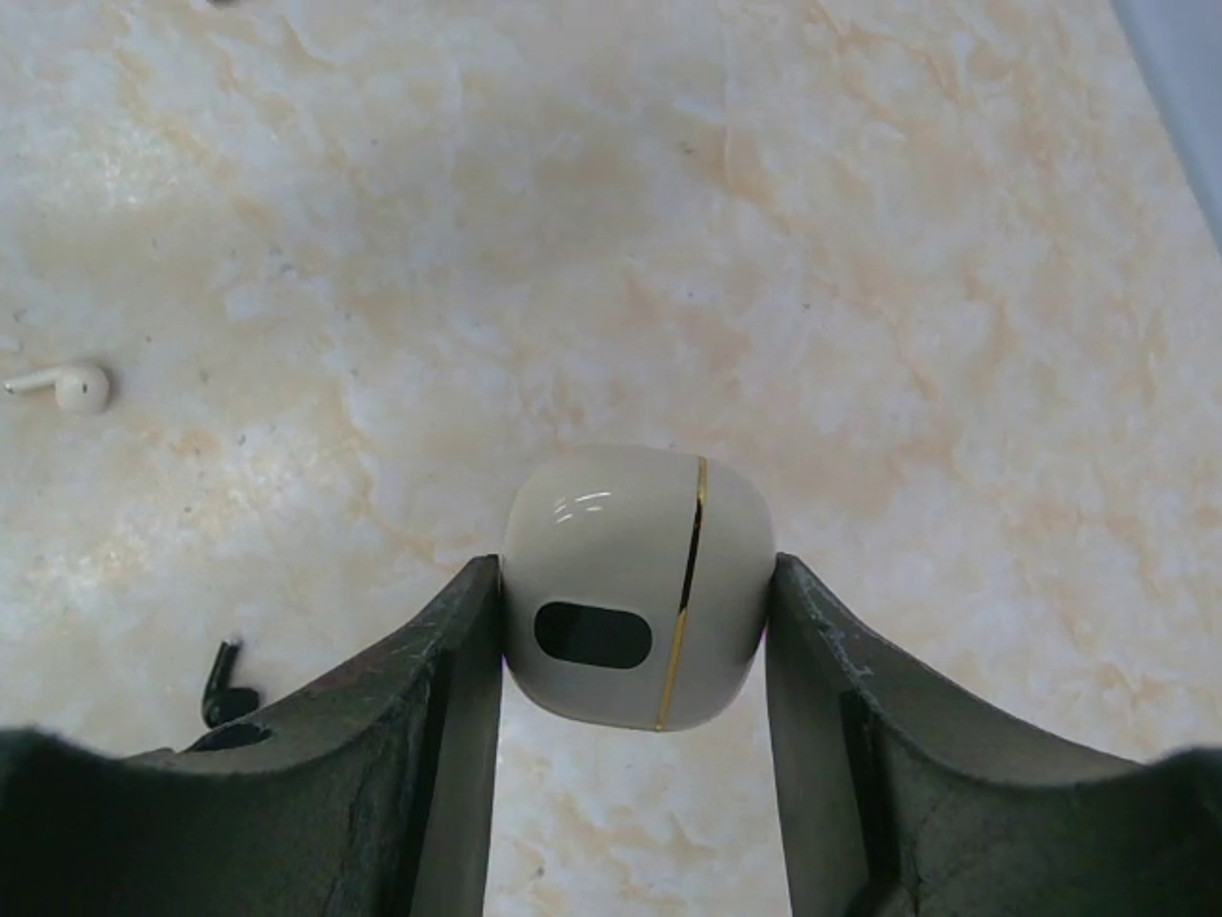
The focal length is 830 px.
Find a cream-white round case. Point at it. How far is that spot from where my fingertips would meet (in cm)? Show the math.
Where the fingertips would meet: pixel (642, 578), depth ~ 14.9 cm
Cream-white round case: pixel (638, 587), depth ~ 12.7 cm
Forward = object depth - fingertip depth = 12.7 - 14.9 = -2.2 cm
Right of the fingertips ~ 0.0 cm
Down from the fingertips ~ -0.2 cm
Distance = sqrt(forward**2 + right**2 + down**2) = sqrt((-2.2)**2 + 0.0**2 + (-0.2)**2) = 2.2 cm
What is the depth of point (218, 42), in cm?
31.1
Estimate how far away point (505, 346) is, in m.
0.33
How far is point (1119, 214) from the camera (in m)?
0.43
